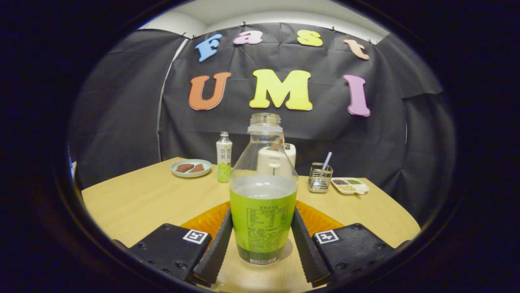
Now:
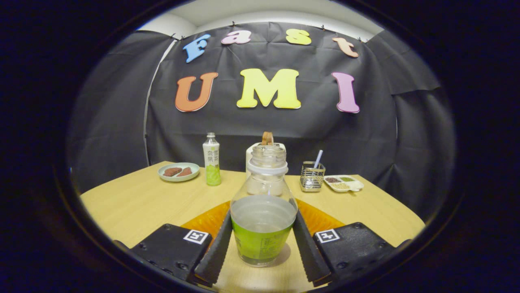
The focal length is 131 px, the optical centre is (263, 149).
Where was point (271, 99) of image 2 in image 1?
[283, 100]
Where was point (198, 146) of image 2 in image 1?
[212, 144]
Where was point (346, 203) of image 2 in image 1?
[351, 205]
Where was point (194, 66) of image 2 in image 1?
[207, 66]
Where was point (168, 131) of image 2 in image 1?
[181, 128]
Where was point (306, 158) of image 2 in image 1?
[316, 160]
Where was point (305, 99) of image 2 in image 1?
[317, 101]
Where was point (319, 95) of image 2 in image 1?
[330, 98]
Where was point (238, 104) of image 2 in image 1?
[251, 104]
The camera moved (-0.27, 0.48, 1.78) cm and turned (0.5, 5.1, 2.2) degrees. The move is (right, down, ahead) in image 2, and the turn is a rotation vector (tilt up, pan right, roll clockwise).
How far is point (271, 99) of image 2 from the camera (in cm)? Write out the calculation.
Match in image 1: (283, 100)
Lens distortion: too large to triangulate
Depth by eye ≈ 67.6 cm
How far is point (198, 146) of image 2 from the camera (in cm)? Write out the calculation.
Match in image 1: (212, 144)
Lens distortion: too large to triangulate
Depth by eye ≈ 73.3 cm
